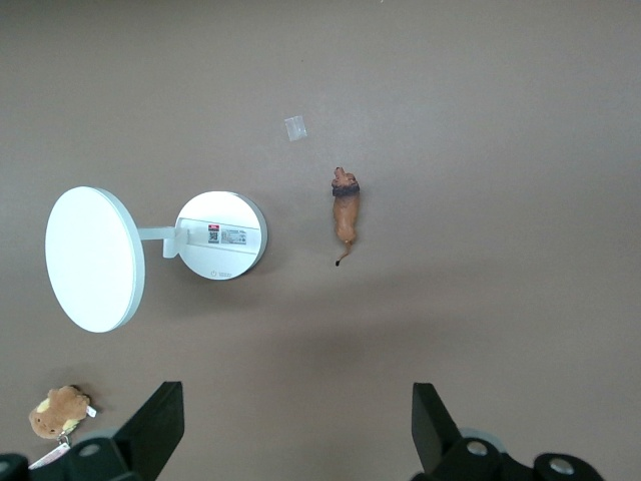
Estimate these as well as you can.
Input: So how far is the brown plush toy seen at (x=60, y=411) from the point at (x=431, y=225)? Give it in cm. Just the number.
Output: 59.9
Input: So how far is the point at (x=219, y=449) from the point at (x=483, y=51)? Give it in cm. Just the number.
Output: 67.1
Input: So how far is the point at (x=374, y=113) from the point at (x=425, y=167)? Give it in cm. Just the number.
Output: 9.9
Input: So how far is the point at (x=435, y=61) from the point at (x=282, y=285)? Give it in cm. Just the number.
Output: 36.0
